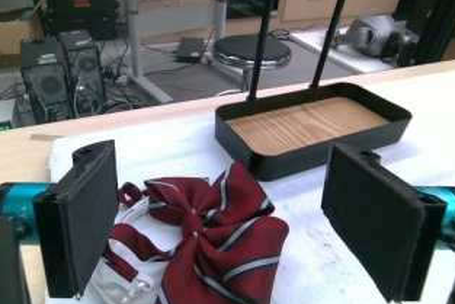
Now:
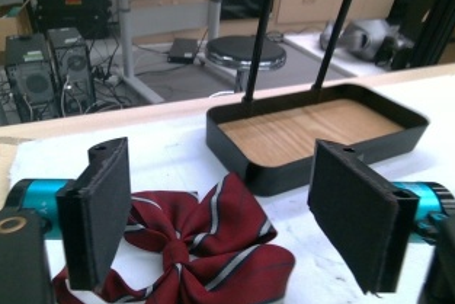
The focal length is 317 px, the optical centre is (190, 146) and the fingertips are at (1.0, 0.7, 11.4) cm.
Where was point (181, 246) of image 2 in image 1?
[196, 219]
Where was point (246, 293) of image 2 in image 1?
[248, 251]
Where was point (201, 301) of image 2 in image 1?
[213, 258]
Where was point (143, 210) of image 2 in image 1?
[164, 191]
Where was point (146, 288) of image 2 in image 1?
[170, 250]
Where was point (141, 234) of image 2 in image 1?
[164, 210]
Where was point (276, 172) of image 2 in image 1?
[276, 160]
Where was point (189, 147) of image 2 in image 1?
[200, 141]
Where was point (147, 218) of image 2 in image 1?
[168, 198]
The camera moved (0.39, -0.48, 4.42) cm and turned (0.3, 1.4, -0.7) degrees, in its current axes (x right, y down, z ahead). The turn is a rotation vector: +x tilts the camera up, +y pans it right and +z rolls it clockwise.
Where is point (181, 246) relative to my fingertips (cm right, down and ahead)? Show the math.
In image 1: (196, 219)
Lens distortion: small
With the camera's turn undone = (196, 219) rotated by (-0.3, -1.4, 0.7) degrees = (187, 221)
Parallax in y = 221 - 246 = -25 px
Pixels from centre = 221 - 146 = 75 px
Depth = (focal length × move down - pixels from centre × move ahead) / parallax = (317 × (-0.48) - 75 × 4.42) / (-25) = (-152.16 - 331.5) / (-25) = -483.66 / (-25) = 19.3 cm
Right of the camera = (x - centre x) × depth / focal length = (181 - 190) × 19.3 / 317 = -0.5 cm
Down from the camera = (y - centre y) × depth / focal length = (246 - 146) × 19.3 / 317 = 6.1 cm
From the fingertips = (right, down, depth) - fingertips = (-0.5, 6.1, 19.3) - (1.0, 0.7, 11.4) = (-1.5, 5.4, 7.9) cm
Is that point where the fingertips would close? no
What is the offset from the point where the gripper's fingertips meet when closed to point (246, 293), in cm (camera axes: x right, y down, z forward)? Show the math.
In image 1: (248, 251)
Lens distortion: small
With the camera's turn undone = (248, 251) rotated by (-0.3, -1.4, 0.7) degrees = (239, 253)
Parallax in y = 253 - 293 = -40 px
Pixels from centre = 253 - 146 = 107 px
Depth = (focal length × move down - pixels from centre × move ahead) / parallax = (317 × (-0.48) - 107 × 4.42) / (-40) = (-152.16 - 472.94) / (-40) = -625.1 / (-40) = 15.6 cm
Right of the camera = (x - centre x) × depth / focal length = (246 - 190) × 15.6 / 317 = 2.8 cm
Down from the camera = (y - centre y) × depth / focal length = (293 - 146) × 15.6 / 317 = 7.2 cm
From the fingertips = (right, down, depth) - fingertips = (2.8, 7.2, 15.6) - (1.0, 0.7, 11.4) = (1.8, 6.5, 4.2) cm
Is that point where the fingertips would close? no
